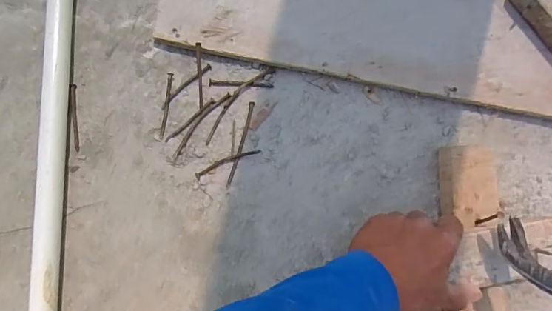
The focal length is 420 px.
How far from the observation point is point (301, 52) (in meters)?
0.490

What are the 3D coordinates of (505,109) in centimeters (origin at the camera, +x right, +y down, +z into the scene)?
(28.1, -5.6, 51.5)

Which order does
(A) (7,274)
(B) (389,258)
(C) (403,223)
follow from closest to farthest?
(B) (389,258)
(C) (403,223)
(A) (7,274)

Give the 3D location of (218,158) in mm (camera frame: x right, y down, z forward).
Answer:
(-66, 4, 482)

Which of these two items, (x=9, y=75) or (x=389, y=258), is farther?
(x=9, y=75)

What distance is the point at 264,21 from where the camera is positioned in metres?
0.494

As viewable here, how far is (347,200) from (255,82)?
175mm

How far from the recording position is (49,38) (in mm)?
455

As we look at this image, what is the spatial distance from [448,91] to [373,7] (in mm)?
135

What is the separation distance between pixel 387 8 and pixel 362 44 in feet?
0.183

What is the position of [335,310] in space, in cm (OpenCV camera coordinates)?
(4.5, 11.6, 31.4)

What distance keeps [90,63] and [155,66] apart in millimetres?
72

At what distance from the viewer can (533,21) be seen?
50.3cm

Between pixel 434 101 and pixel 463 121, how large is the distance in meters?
0.044

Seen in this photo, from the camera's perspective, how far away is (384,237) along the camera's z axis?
1.246 ft

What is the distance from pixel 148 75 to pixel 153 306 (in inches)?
10.13

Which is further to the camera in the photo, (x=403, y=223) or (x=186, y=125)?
(x=186, y=125)

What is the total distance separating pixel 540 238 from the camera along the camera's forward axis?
1.411 feet

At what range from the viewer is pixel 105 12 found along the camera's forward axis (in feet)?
1.617

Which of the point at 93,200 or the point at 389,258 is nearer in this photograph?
the point at 389,258

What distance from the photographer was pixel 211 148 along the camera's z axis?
48.2 cm

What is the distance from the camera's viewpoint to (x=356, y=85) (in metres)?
0.506

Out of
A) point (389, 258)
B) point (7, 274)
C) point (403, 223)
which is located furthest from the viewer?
point (7, 274)
